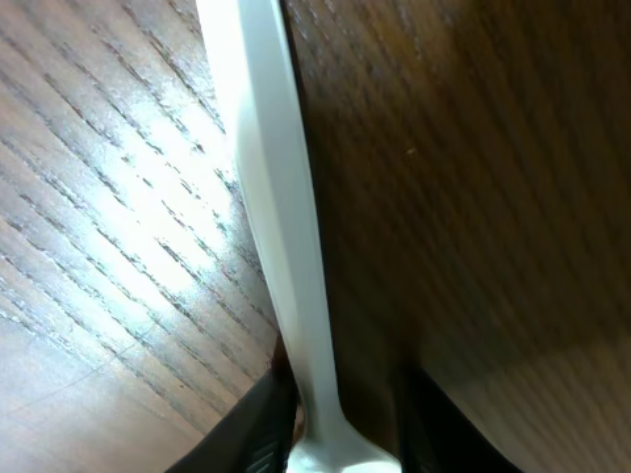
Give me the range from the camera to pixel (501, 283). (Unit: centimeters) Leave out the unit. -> 7.8
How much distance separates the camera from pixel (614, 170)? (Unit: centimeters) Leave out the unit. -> 6.7
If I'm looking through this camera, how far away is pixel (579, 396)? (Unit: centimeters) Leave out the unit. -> 9.3
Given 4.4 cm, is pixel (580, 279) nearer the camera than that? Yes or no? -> no
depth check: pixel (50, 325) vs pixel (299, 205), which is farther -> pixel (50, 325)
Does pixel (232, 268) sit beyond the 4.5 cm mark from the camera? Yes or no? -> yes
